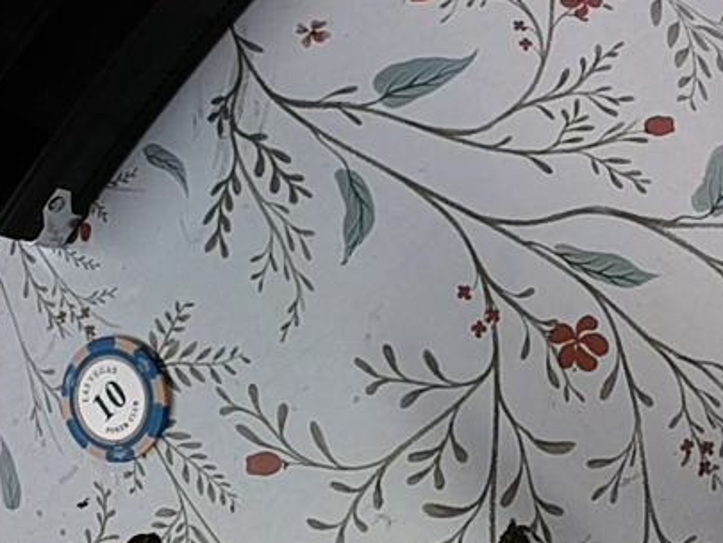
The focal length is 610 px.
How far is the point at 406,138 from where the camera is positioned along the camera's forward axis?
175 mm

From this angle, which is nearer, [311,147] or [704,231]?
[704,231]

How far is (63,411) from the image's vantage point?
7.15 inches

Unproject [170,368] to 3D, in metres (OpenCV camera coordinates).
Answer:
(-0.058, 0.030, 0.177)

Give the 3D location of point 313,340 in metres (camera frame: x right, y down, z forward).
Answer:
(-0.014, 0.019, 0.171)

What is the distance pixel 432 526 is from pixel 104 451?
102mm

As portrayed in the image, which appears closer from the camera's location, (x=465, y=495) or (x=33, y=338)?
(x=465, y=495)

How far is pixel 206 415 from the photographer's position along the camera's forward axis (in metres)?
0.173

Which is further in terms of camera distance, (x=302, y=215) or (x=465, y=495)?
(x=302, y=215)

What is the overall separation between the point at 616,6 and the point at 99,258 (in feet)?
0.613

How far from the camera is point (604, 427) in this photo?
153mm

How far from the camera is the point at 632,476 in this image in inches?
5.88

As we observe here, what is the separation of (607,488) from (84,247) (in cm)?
17.8

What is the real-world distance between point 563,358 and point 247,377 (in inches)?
3.50

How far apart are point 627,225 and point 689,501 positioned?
79 millimetres

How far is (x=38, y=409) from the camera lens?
18.4 cm

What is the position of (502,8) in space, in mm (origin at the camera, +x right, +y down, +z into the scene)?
(45, -82, 176)

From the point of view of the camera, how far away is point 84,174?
0.584 ft

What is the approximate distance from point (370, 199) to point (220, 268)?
0.049 meters

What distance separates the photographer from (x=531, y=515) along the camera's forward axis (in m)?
0.153

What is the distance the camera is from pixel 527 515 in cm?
15.3
